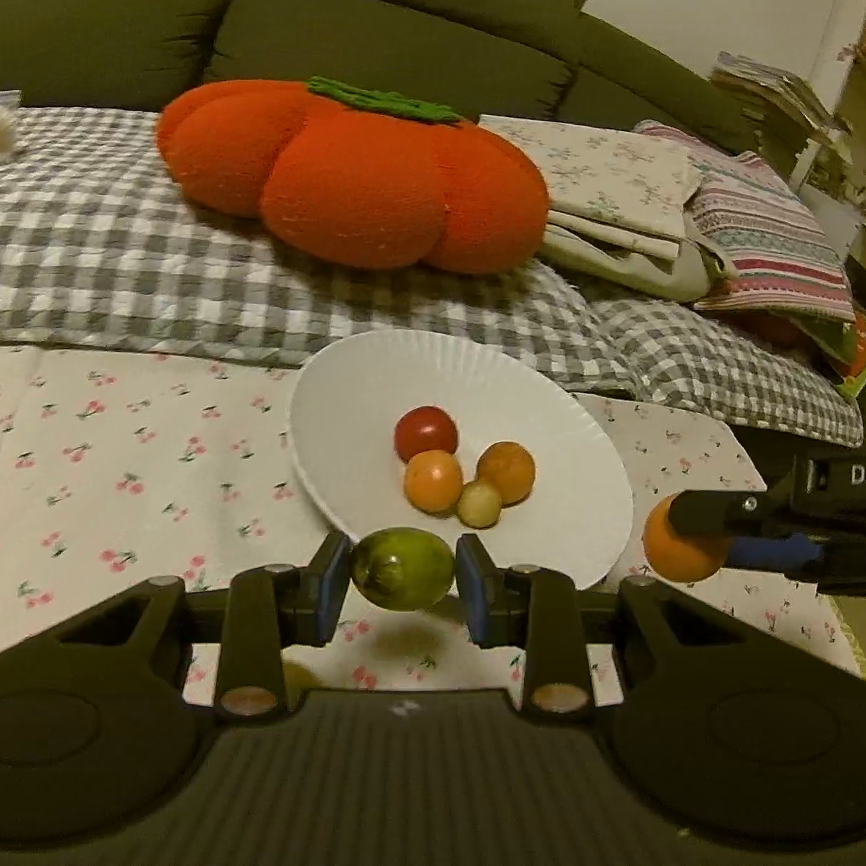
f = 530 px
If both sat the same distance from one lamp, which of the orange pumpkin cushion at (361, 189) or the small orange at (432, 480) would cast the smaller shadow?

The small orange

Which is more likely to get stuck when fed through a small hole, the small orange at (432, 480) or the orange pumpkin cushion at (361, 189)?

The orange pumpkin cushion

